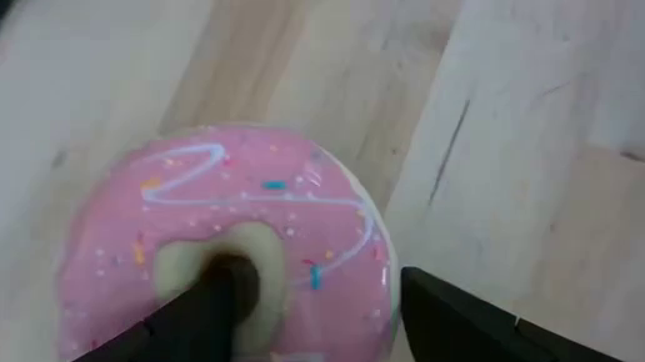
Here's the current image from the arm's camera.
the pink donut seen at <230, 276> sideways correction: Left by 24 millimeters
Own-frame vertical fingertip shift toward the pink donut seen at <230, 276>: Up
